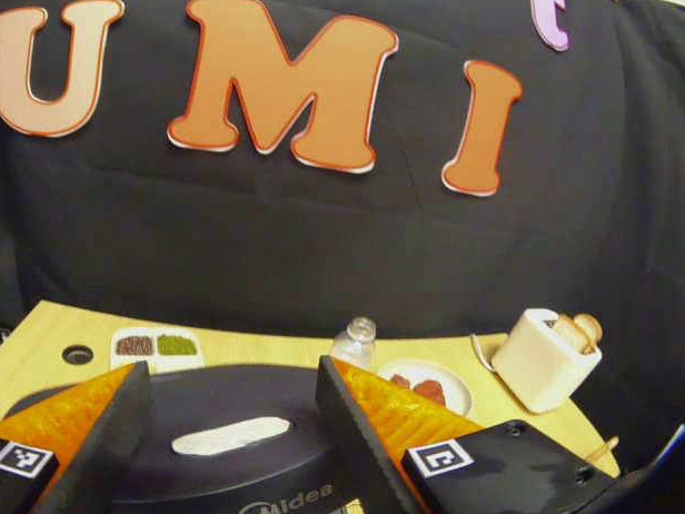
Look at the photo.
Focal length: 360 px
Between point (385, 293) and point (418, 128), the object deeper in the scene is point (385, 293).
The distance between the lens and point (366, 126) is fifty-eight centimetres.
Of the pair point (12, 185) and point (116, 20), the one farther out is point (12, 185).
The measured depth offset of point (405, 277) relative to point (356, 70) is twenty-two centimetres.
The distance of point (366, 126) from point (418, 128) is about eleven centimetres.
